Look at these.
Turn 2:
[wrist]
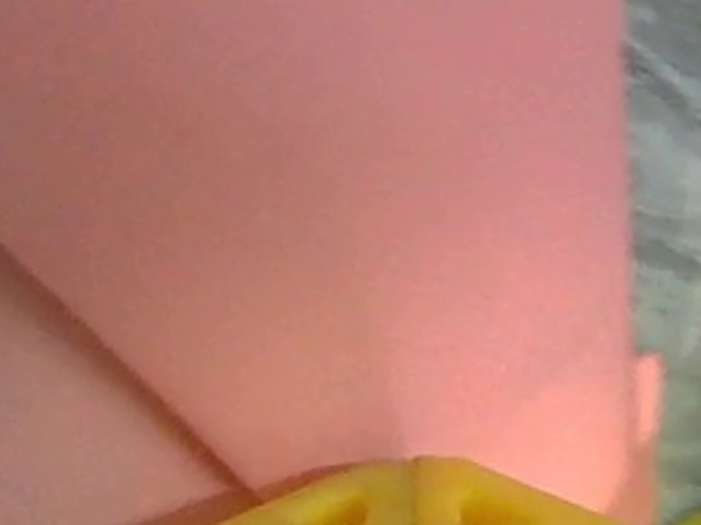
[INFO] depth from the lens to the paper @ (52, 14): 7.0 centimeters
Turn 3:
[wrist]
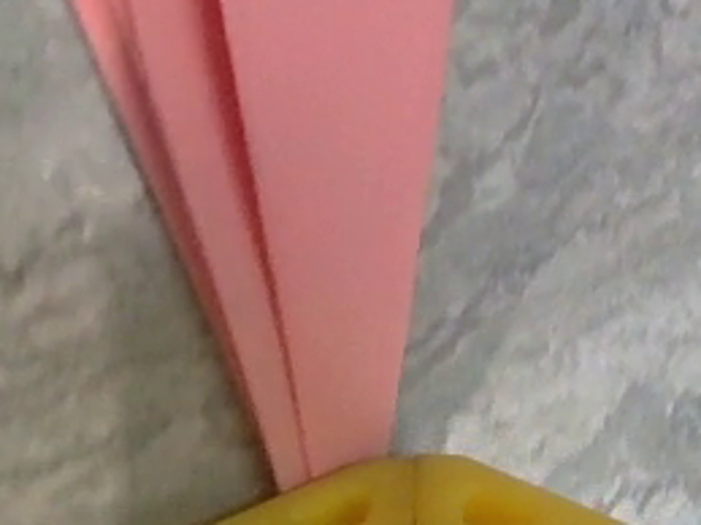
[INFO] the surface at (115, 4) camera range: 6.6 centimeters
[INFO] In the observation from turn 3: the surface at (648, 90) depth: 10.3 centimeters
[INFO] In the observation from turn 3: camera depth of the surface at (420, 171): 8.6 centimeters
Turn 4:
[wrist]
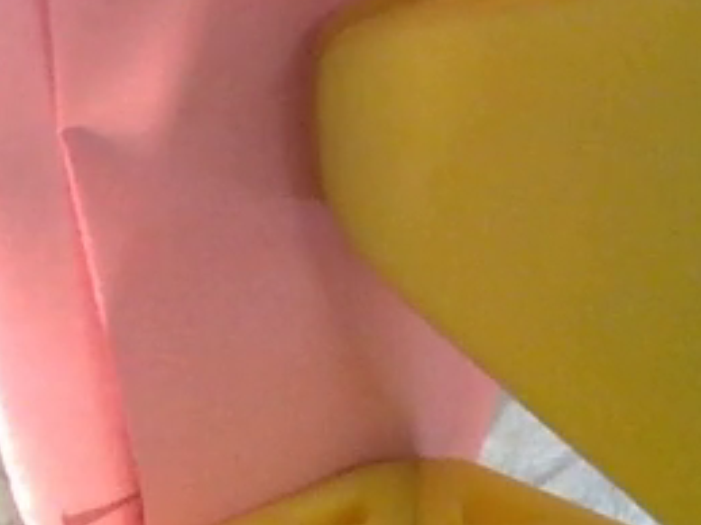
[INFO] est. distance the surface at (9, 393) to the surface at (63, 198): 1.4 centimeters
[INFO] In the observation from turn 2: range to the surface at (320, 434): 9.6 centimeters
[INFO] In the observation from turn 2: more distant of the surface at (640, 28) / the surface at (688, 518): the surface at (688, 518)
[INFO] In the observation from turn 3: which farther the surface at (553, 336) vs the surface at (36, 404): the surface at (553, 336)
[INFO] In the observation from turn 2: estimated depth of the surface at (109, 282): 8.0 centimeters
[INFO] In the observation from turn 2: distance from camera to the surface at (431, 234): 9.7 centimeters
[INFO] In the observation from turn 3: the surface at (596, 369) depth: 11.3 centimeters
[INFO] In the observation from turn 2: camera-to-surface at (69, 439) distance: 8.4 centimeters
